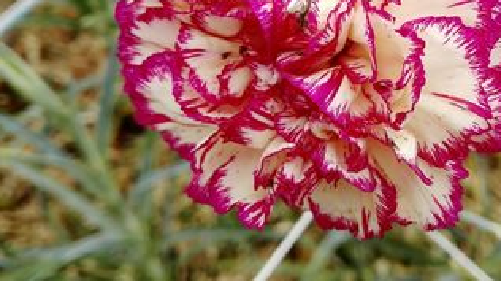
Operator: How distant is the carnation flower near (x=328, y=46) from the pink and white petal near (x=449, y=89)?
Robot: ~2.2cm
